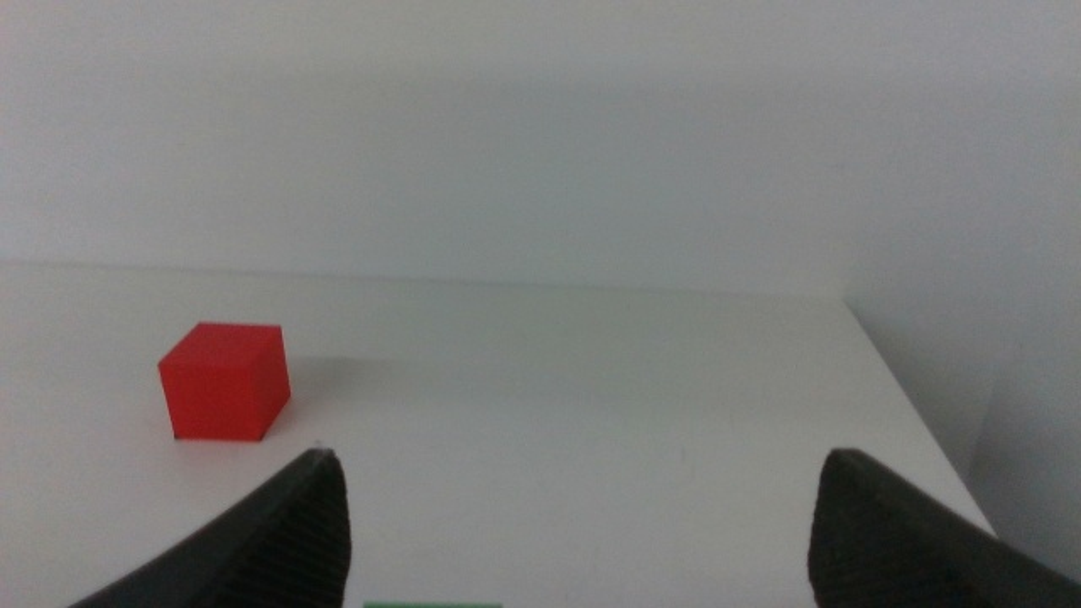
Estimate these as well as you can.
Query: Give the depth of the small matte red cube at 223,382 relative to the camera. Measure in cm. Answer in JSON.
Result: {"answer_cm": 42.3}
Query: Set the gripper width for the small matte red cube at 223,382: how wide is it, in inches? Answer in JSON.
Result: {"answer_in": 2.8}
